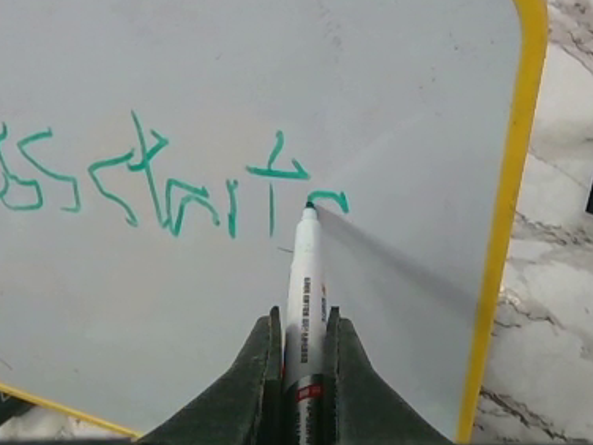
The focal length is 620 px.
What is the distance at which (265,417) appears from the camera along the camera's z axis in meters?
0.095

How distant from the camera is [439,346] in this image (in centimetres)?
21.1

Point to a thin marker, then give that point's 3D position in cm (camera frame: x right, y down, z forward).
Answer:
(303, 283), at (0.2, 1.5, 15.7)

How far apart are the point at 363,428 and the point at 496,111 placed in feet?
0.321

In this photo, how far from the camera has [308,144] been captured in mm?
185

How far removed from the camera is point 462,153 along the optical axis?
0.537 feet

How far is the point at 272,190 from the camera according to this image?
0.201 metres

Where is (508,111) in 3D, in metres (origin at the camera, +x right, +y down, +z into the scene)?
(0.052, -0.027, 0.151)

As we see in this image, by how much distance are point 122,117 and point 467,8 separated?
12.1 centimetres

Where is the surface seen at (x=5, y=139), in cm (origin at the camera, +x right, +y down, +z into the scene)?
(-11.1, -3.2, 24.6)

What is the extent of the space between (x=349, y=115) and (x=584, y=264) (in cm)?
19.8

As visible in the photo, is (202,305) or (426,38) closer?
(426,38)

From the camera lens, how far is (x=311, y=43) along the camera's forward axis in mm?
165

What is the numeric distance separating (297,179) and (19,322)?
0.706ft

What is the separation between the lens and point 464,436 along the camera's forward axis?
23.6 cm

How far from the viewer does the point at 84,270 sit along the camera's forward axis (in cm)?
27.8

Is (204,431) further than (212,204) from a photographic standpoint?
No

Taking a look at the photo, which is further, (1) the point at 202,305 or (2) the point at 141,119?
(1) the point at 202,305
